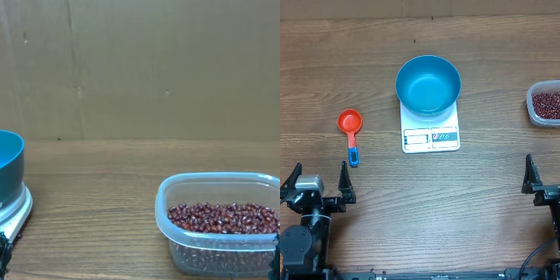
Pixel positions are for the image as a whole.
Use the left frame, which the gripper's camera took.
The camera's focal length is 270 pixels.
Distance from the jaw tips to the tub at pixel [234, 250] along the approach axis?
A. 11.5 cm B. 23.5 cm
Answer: A
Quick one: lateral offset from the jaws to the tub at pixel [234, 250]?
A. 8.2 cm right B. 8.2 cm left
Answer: A
